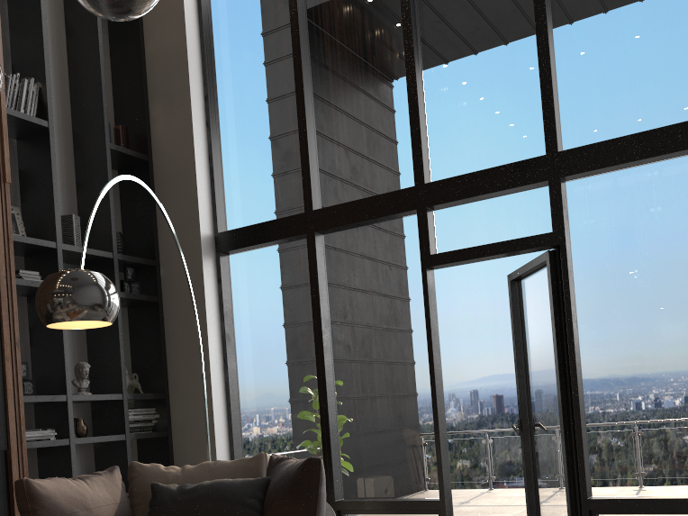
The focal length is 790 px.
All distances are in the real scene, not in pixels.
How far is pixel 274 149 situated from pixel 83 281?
10.7 feet

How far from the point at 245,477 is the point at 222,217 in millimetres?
2666

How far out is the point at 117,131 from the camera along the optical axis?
245 inches

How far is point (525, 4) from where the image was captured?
5.24 m

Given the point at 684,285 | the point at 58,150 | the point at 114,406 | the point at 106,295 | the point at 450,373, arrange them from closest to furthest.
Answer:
the point at 106,295, the point at 684,285, the point at 114,406, the point at 58,150, the point at 450,373

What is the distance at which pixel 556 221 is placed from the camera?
15.8 ft

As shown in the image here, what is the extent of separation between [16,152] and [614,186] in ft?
12.9

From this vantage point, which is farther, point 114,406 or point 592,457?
point 114,406

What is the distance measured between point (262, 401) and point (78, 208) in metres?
1.98

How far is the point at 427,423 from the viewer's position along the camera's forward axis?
5.15m

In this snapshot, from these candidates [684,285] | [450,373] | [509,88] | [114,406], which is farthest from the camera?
[450,373]

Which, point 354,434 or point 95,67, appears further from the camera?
point 95,67

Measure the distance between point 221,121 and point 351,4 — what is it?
1.30 meters

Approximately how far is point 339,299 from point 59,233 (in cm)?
195

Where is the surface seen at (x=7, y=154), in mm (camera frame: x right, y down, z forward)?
(-2038, -620, 4879)

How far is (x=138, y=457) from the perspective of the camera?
19.6ft

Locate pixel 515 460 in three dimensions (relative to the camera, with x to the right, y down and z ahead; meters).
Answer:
(2.10, 2.45, 9.42)

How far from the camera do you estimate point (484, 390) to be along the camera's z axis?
2282 centimetres

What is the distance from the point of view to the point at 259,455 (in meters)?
4.10

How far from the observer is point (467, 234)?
5208 mm

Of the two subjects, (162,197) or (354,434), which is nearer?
(354,434)

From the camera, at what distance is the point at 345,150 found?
5754mm

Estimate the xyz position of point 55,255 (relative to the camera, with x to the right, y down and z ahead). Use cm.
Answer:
(-193, -2, 528)
